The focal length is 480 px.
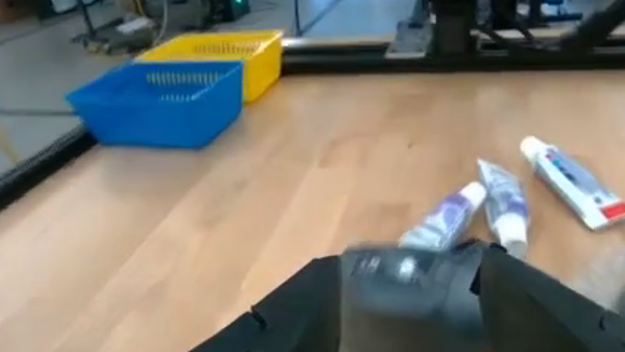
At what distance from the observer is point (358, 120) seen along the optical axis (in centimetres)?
48.7

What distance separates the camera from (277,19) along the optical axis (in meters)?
4.53

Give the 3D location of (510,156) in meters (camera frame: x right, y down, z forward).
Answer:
(0.166, -0.017, 0.386)

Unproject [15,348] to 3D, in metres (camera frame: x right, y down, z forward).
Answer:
(-0.169, 0.099, 0.290)

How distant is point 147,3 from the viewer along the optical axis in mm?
4731

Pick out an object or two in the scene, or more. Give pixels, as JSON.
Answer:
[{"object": "small grey bottle", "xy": [395, 299]}]

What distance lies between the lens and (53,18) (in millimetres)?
5856

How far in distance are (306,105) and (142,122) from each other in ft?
0.56

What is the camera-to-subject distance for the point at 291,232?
13.46 inches

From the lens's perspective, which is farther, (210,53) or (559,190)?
(210,53)

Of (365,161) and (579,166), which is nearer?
(579,166)

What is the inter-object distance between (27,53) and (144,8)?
1.19m

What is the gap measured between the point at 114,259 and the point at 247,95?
0.881ft

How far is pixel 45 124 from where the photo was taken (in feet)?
10.19

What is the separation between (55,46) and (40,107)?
177.6 centimetres

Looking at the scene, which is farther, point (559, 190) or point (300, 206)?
point (300, 206)

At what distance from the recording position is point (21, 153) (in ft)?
9.13

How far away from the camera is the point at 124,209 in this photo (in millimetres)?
407
